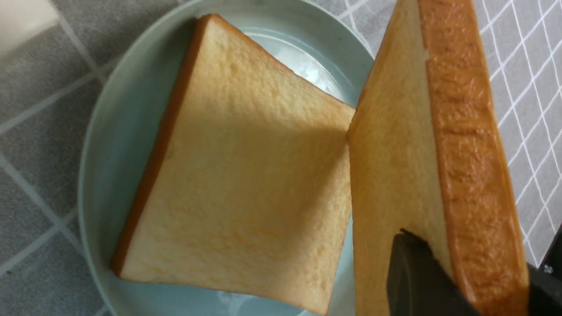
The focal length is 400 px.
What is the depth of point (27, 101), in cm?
15.1
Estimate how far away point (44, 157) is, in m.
0.153
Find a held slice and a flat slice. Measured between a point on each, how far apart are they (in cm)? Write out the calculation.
Held slice: pixel (461, 132), depth ≈ 9.9 cm
Flat slice: pixel (246, 184), depth ≈ 17.9 cm
Offset in the image plane ≈ 6.4 cm
Depth offset = 17.9 − 9.9 = 8.0 cm
Distance = √(offset in the image plane² + depth offset²) = √(6.4² + 8.0²) = 10.2 cm
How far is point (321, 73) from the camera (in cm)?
23.6
